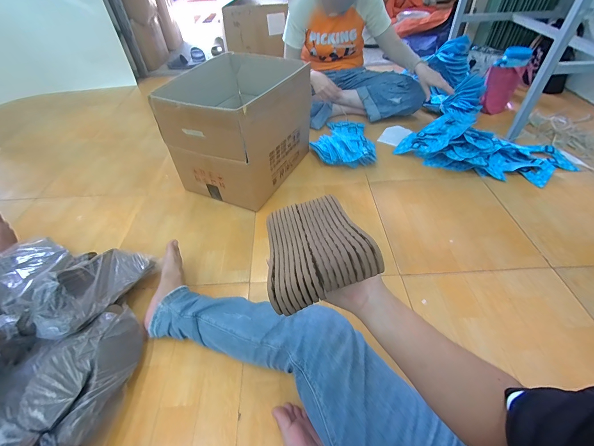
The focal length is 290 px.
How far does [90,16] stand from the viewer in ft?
5.250

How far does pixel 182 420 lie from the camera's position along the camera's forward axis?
0.569 meters

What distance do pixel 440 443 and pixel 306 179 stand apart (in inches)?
33.57

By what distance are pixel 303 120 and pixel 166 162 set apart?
0.576 metres

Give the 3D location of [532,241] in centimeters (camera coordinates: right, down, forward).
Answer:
(68.2, 5.3, 84.5)

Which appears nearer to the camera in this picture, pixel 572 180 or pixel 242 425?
pixel 242 425

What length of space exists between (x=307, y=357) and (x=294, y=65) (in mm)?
935

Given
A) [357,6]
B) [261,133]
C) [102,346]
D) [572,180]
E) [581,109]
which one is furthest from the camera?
[581,109]

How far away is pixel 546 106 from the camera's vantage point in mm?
1470

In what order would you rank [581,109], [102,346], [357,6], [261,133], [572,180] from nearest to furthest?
[102,346], [261,133], [572,180], [357,6], [581,109]

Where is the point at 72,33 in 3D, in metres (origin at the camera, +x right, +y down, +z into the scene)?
(-1.262, -1.065, 1.635)

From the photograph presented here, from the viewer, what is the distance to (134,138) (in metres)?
1.323

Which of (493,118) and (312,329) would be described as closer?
(312,329)

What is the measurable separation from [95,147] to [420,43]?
2088 millimetres

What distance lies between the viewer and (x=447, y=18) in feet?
6.013

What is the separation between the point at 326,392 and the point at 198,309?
1.050ft

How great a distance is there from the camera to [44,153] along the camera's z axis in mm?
1273

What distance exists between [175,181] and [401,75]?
3.500ft

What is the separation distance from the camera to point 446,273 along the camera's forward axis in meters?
0.775

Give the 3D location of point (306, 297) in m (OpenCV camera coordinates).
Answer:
(0.008, 0.068, 0.270)

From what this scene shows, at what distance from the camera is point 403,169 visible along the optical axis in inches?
43.05

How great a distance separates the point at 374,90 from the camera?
131.0 cm

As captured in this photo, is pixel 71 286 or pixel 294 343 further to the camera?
pixel 71 286
